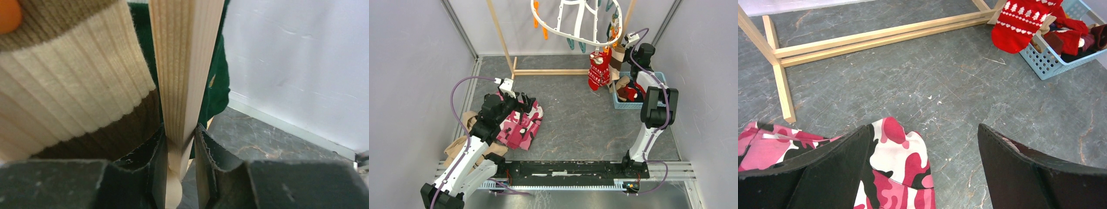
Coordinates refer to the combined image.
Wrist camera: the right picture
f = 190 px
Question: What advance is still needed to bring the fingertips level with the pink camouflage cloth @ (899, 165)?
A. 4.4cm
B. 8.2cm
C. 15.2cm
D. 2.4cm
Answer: A

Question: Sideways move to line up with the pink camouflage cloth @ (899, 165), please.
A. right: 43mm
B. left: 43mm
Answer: B

